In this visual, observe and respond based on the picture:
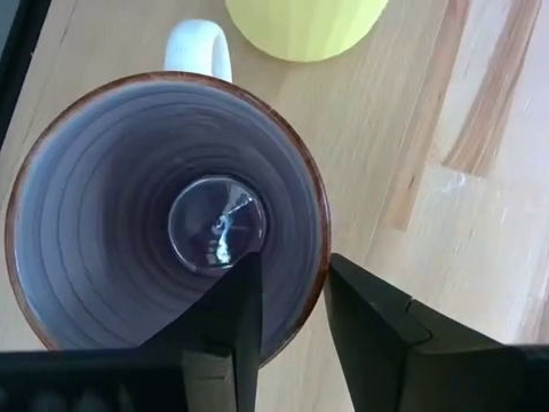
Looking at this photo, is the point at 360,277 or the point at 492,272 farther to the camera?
the point at 492,272

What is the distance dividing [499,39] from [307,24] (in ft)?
0.56

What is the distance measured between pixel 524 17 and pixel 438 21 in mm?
59

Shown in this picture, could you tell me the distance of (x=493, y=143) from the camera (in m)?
0.25

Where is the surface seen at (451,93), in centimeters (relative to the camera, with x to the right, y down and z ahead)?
(12.0, -7.7, 25.5)

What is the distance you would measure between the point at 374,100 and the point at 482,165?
0.09 metres

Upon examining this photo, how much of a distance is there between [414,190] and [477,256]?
60mm

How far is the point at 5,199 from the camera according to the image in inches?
9.56

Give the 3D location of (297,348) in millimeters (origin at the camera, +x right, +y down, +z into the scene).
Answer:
(15, 94, 247)

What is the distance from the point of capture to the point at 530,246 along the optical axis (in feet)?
0.82

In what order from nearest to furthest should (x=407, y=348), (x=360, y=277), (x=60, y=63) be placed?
(x=407, y=348) → (x=360, y=277) → (x=60, y=63)

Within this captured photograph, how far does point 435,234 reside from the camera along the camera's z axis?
251 mm

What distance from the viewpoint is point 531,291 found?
0.25m

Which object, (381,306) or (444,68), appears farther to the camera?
(444,68)

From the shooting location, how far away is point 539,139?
25.4 cm

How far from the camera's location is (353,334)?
8.4 centimetres

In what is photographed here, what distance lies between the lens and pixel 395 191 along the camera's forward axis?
25.2 cm
